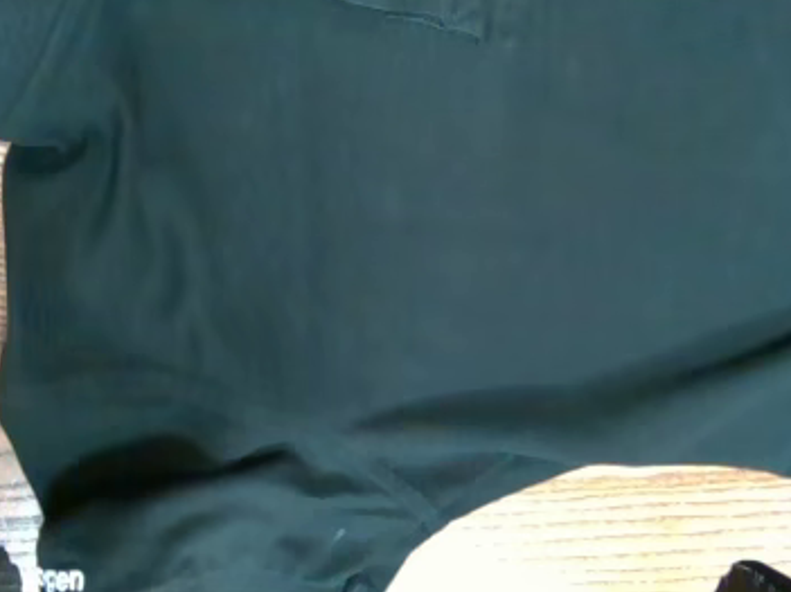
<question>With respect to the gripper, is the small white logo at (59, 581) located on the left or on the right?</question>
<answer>left</answer>
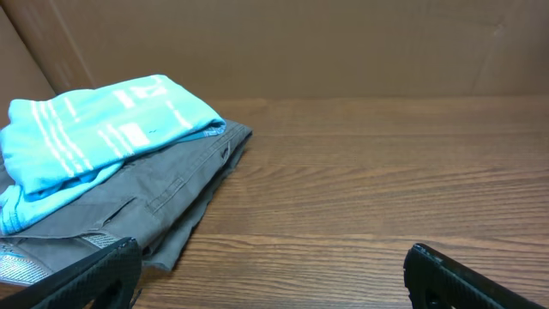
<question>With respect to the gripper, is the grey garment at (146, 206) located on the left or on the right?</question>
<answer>left</answer>
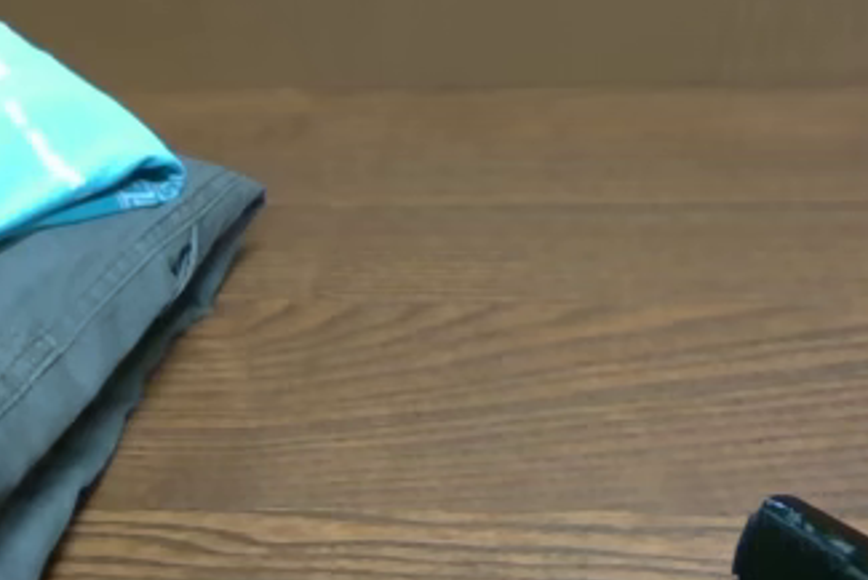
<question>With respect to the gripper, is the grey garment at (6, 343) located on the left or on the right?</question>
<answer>left</answer>
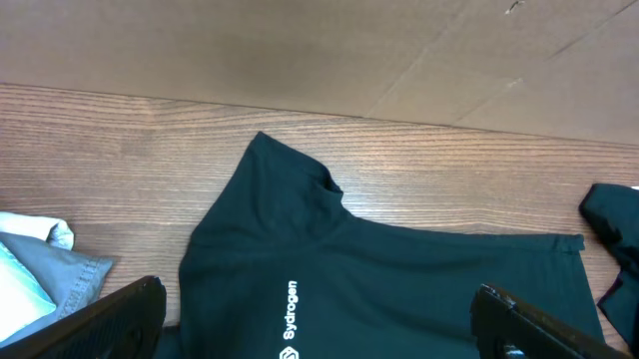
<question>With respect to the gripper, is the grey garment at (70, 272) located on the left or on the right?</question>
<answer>left</answer>
